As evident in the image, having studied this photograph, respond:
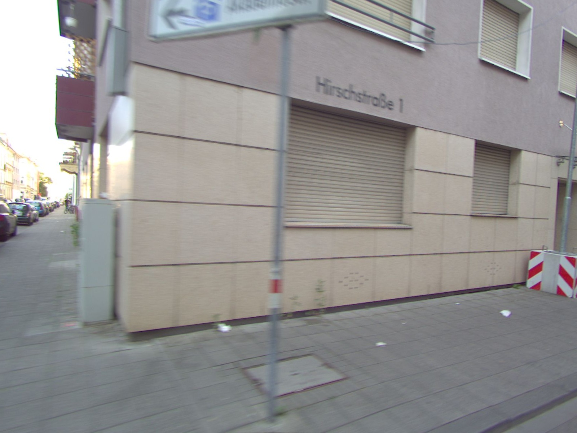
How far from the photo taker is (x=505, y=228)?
7.40 metres

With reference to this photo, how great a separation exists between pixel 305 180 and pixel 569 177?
762 centimetres

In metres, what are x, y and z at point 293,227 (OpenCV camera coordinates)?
(0.06, 0.13, 4.63)

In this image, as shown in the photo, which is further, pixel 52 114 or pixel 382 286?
pixel 52 114

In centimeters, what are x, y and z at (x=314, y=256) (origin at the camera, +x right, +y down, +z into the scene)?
(35, 52, 485)

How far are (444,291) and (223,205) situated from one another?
4.40 metres

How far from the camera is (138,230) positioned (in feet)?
11.9

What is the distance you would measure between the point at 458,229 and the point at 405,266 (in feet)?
4.90

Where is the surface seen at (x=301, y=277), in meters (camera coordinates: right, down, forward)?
(0.17, 0.79, 4.78)

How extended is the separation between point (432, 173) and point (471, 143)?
57.6 inches

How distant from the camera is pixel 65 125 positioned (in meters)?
8.12

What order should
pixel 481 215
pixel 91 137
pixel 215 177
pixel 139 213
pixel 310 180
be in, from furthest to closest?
pixel 91 137 → pixel 481 215 → pixel 310 180 → pixel 215 177 → pixel 139 213

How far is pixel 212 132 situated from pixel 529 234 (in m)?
7.35

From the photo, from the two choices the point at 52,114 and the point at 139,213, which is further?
the point at 52,114

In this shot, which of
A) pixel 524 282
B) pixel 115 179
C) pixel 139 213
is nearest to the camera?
pixel 139 213

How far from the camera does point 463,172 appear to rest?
21.5 ft

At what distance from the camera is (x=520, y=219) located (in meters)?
7.68

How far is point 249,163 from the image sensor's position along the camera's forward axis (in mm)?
4271

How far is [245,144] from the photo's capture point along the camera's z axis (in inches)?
166

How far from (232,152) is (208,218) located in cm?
79

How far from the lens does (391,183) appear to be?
593 cm

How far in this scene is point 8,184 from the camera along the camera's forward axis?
7567 centimetres

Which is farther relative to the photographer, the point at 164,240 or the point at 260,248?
the point at 260,248
